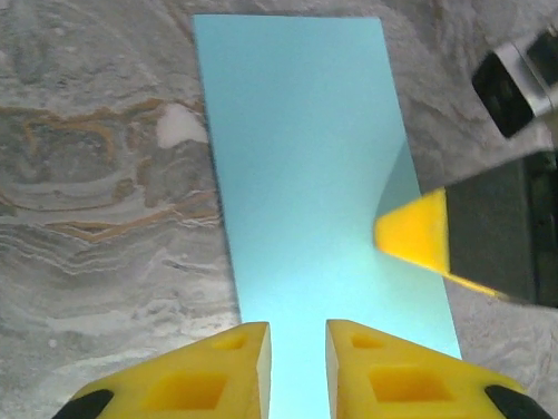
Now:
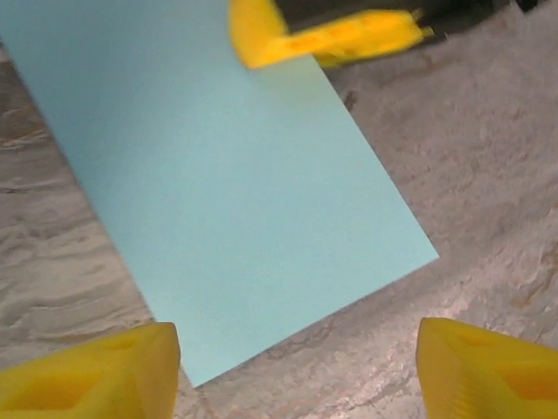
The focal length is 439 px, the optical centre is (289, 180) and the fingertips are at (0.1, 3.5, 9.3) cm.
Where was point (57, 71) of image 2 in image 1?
[248, 173]
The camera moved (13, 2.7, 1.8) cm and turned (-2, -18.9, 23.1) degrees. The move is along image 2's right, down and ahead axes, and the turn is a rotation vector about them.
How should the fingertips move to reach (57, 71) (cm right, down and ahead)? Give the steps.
In image 1: (248, 173)
Lens distortion: small
With the camera's turn undone = (248, 173) rotated by (2, 18.9, -23.1) degrees = (388, 145)
Parallax in x = 388 − 57 = 331 px
Pixels from centre = 388 − 289 = 99 px
Depth = (focal length × move right − pixels from centre × move ahead) ÷ parallax = (439 × 13 − 99 × 1.8) ÷ 331 = (5707 − 178.2) ÷ 331 = 5528.8 ÷ 331 = 16.7 cm
Right of the camera = (x − centre x) × depth ÷ focal length = (57 − 289) × 16.7 ÷ 439 = -8.8 cm
Down from the camera = (y − centre y) × depth ÷ focal length = (71 − 180) × 16.7 ÷ 439 = -4.1 cm
Offset = (right, down, depth) − fingertips = (-8.8, -4.1, 16.7) − (0.1, 3.5, 9.3) = (-8.9, -7.6, 7.4) cm
Between the fingers? no
